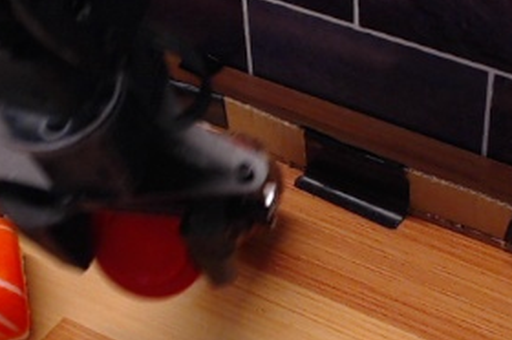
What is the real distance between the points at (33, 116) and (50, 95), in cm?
1.7
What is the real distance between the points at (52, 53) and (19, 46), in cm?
0.8
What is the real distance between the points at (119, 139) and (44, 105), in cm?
3.0
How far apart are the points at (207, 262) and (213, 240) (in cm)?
2.2
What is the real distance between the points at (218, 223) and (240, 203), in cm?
1.1
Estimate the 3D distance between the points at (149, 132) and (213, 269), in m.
0.060
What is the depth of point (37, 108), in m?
0.289
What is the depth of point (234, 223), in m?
0.356
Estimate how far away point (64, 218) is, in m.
0.373
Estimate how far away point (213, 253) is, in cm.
35.8
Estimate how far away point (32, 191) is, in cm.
35.5
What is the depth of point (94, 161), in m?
0.315
